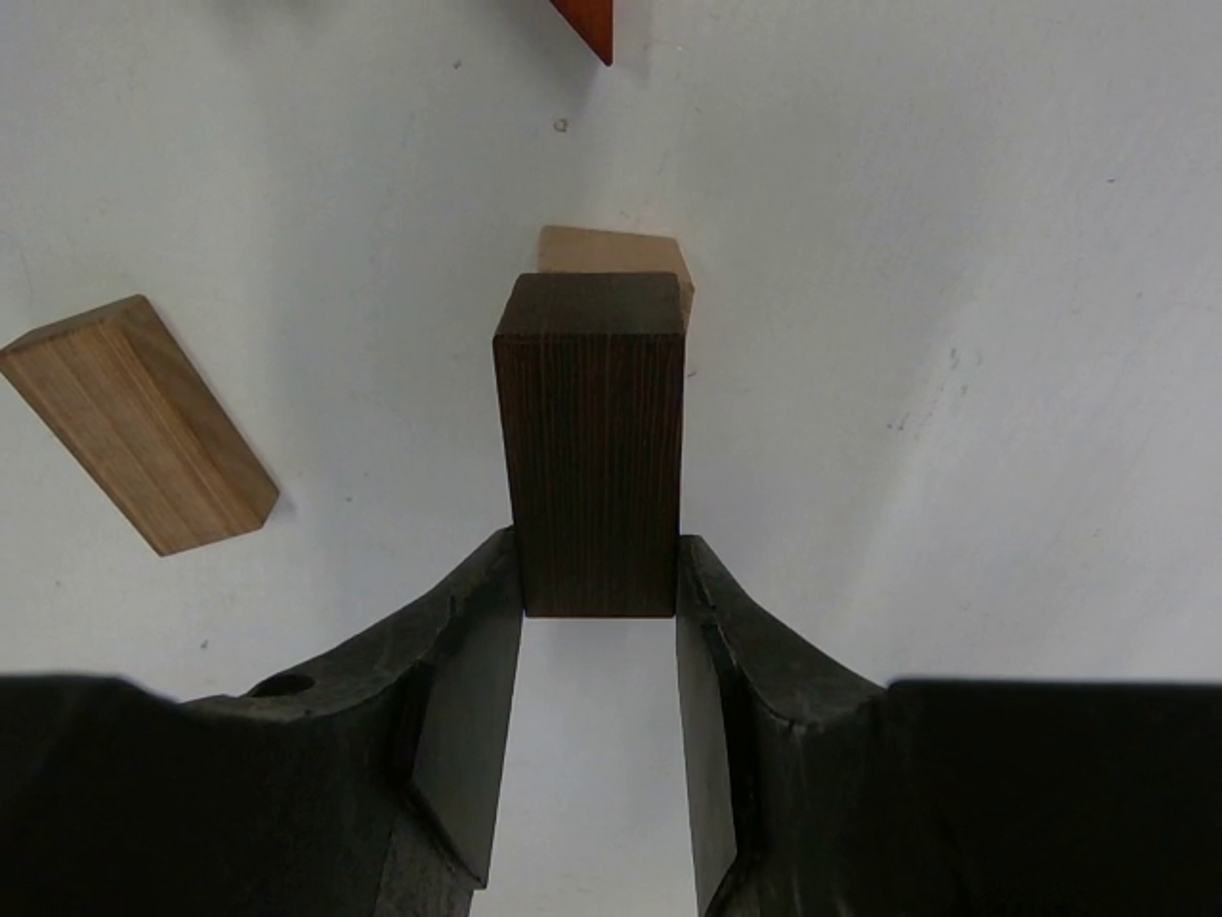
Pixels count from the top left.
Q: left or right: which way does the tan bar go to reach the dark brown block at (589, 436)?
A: Right.
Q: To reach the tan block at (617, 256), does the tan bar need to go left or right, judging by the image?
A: Right.
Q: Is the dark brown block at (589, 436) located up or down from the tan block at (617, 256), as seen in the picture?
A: Down.
